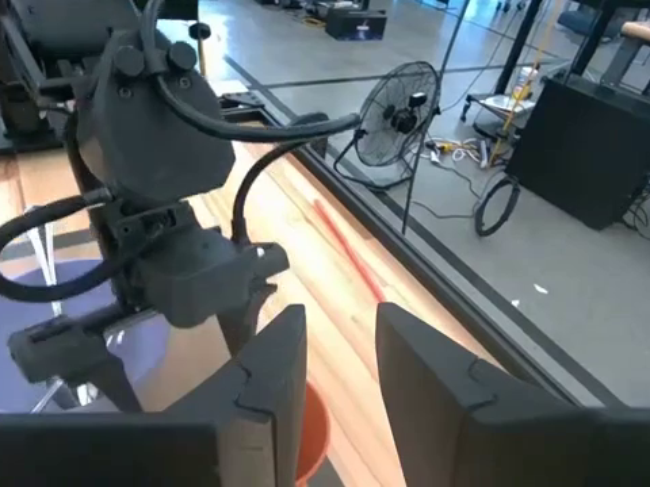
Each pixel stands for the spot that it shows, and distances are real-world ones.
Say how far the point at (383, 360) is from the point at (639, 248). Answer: approx. 270 centimeters
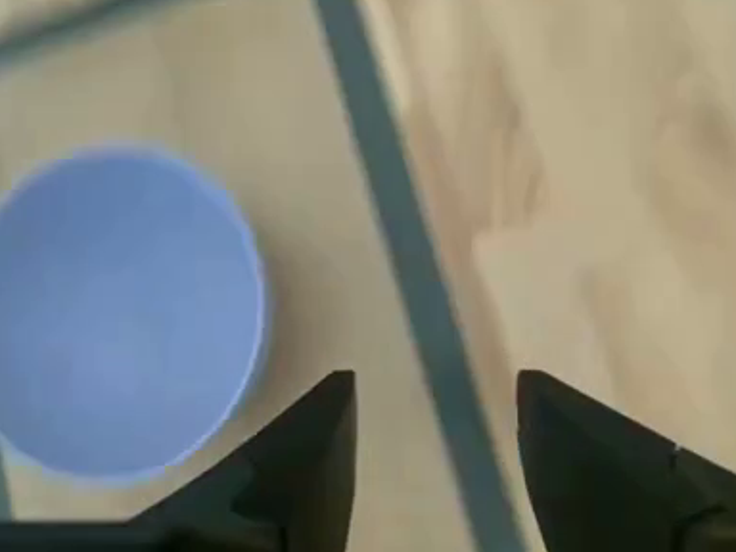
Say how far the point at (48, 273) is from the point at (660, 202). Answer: approx. 31 centimeters
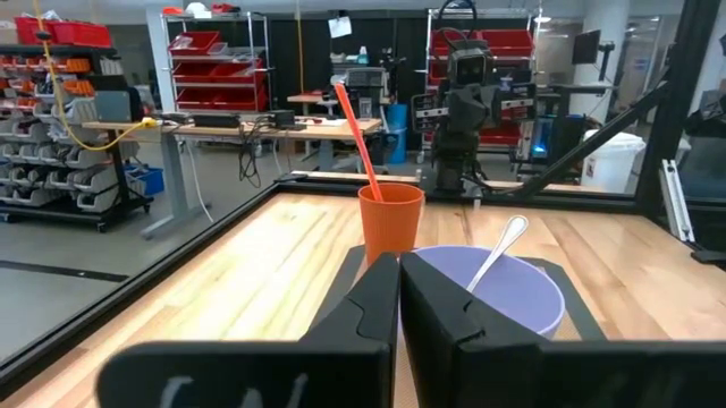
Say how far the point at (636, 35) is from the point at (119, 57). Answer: approx. 461 centimeters
